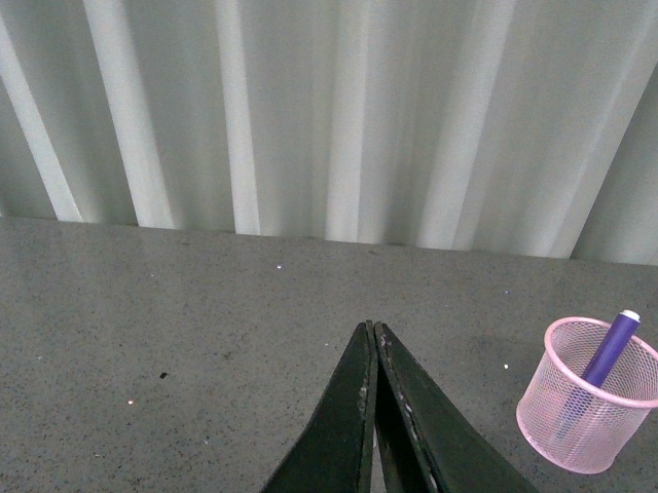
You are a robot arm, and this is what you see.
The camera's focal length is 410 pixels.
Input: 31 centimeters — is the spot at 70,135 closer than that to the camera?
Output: Nope
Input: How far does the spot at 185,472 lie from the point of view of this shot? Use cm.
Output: About 32 centimeters
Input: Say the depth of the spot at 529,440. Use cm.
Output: About 36 centimeters
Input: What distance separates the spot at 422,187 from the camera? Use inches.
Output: About 24 inches
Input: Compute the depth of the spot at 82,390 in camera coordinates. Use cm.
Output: About 38 centimeters
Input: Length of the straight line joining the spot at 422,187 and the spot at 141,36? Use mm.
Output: About 420 millimeters
